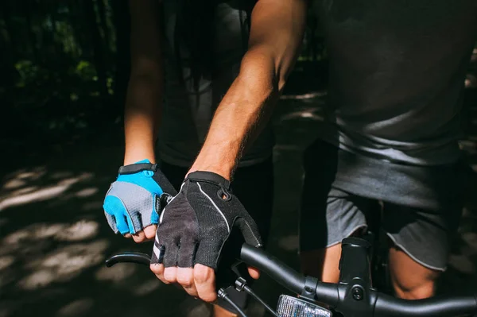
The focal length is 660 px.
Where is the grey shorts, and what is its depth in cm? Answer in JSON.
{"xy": [362, 200], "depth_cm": 150.9}
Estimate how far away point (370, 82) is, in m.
1.367
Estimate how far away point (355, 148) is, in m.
1.455
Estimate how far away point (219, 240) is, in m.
0.980
